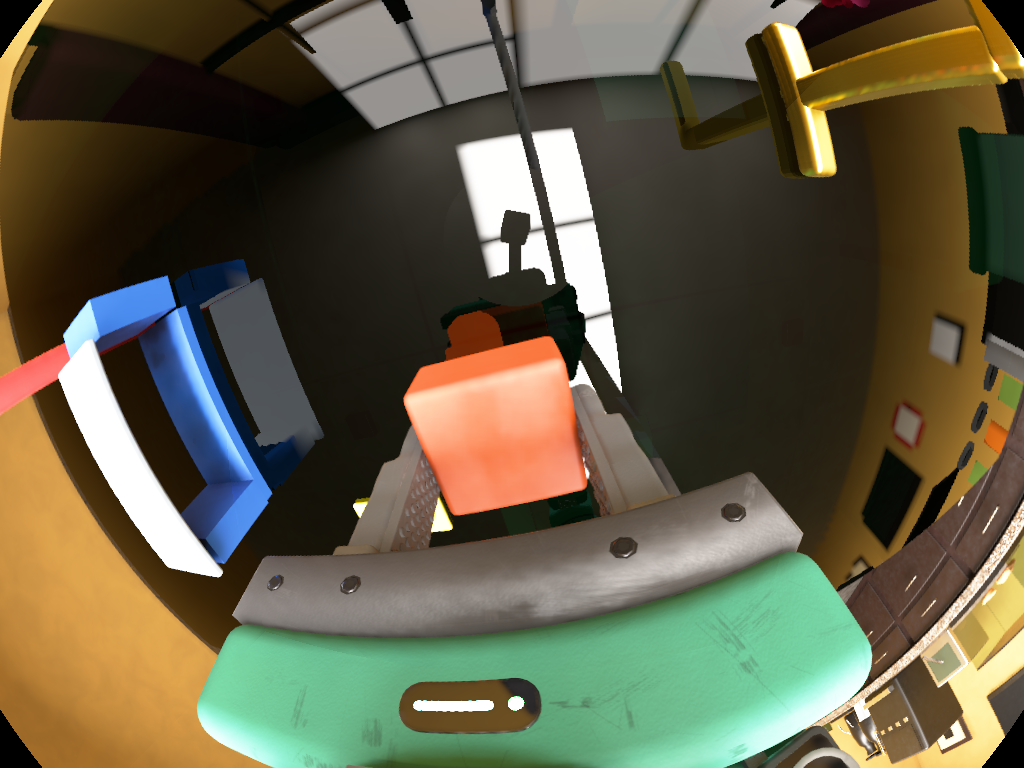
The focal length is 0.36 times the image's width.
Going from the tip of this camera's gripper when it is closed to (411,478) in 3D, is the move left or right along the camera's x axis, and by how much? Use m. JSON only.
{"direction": "left", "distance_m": 0.029}

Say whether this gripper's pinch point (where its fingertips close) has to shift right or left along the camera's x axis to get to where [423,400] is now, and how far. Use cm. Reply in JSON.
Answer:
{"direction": "left", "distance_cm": 2.5}

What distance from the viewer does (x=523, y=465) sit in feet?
0.418

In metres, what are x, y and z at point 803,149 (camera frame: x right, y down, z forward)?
(0.149, -0.120, 0.117)

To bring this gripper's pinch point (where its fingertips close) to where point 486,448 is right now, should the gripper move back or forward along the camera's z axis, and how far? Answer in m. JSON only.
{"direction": "back", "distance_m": 0.028}

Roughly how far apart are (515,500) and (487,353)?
0.185 feet

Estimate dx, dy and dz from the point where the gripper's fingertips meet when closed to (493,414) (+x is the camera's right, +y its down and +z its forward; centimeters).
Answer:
(-0.3, -0.6, -3.3)

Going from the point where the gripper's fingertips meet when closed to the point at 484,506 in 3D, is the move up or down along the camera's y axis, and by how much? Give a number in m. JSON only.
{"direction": "down", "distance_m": 0.031}

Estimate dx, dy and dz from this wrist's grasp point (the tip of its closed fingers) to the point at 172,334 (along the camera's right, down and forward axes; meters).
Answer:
(-0.209, -0.047, 0.005)

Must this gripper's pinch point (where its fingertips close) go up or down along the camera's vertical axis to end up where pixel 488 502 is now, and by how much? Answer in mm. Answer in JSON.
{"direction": "down", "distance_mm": 29}

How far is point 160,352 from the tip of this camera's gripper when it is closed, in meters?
0.233

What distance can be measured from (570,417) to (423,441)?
51 millimetres

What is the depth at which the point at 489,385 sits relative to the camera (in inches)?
4.53

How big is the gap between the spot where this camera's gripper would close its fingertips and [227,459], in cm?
19.7

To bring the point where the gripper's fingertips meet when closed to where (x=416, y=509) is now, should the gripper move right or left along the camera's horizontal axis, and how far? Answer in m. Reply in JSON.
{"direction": "left", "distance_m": 0.026}

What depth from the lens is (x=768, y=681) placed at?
0.083 ft

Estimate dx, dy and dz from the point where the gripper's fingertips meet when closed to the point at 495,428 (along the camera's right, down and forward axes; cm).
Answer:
(-0.2, -0.2, -3.1)

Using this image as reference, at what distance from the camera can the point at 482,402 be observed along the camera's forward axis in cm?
11.7

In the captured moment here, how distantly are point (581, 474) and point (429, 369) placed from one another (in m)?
0.069

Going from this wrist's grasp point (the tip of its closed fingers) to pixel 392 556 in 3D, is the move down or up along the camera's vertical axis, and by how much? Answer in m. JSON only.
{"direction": "down", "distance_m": 0.017}
